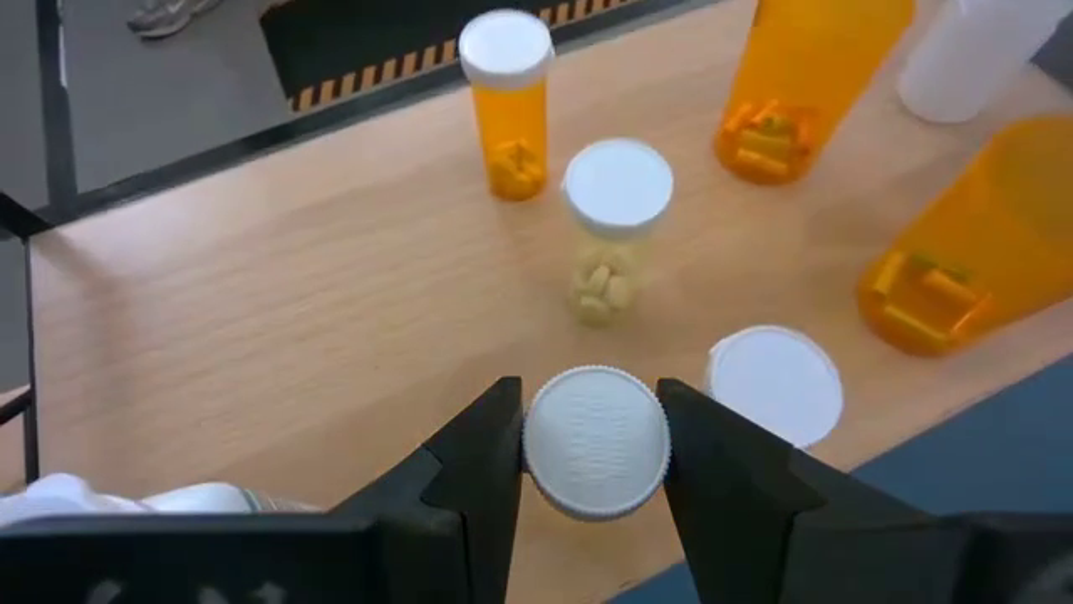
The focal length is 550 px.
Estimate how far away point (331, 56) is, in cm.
160.7
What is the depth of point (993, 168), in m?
0.132
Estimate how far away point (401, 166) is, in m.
0.211
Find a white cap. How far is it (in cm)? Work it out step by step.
Position in the image: (775, 385)
Endpoints: (716, 342), (840, 413)
Span in pixels = sqrt((840 - 716)**2 + (413 - 342)**2) = 143 px
Physical span ~ 2.8 cm
Depth = focal length * physical span / span in pixels = 550 * 2.8 / 143 = 10.8 cm
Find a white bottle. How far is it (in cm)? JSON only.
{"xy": [597, 440], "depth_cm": 9.3}
